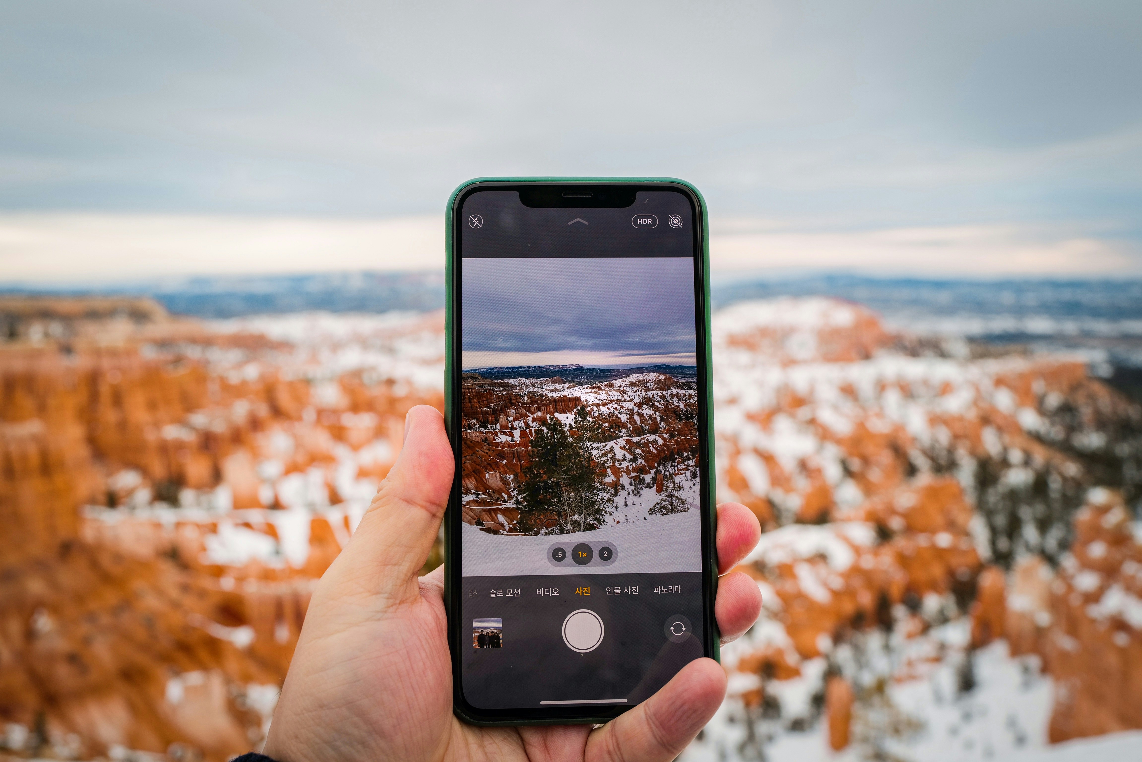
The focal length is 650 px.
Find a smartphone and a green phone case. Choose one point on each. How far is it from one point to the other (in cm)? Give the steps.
Smartphone: at (577, 448), depth ≈ 19.2 cm
Green phone case: at (449, 401), depth ≈ 19.3 cm
Offset in the image plane ≈ 4.0 cm
Depth offset = 19.3 - 19.2 = 0.1 cm
Distance = √(offset in the image plane² + depth offset²) = √(4.0² + 0.1²) = 4.0 cm
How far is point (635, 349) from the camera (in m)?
0.193
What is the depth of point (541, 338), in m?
0.192
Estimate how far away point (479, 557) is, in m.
0.187
